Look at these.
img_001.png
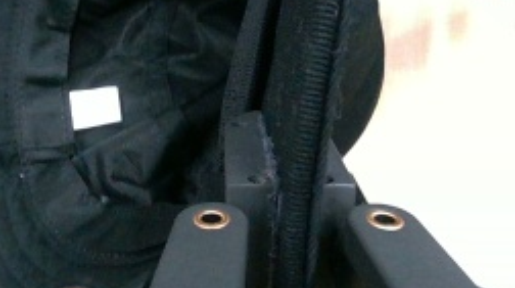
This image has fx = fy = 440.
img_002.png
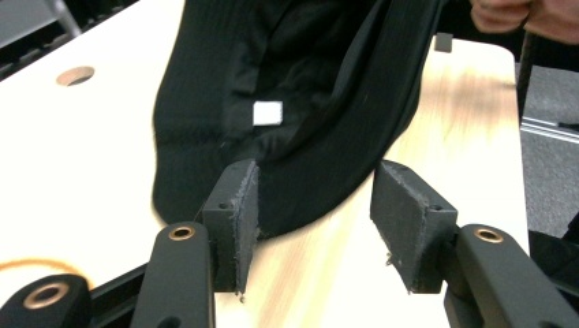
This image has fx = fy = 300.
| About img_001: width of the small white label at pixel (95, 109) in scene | 3 cm |
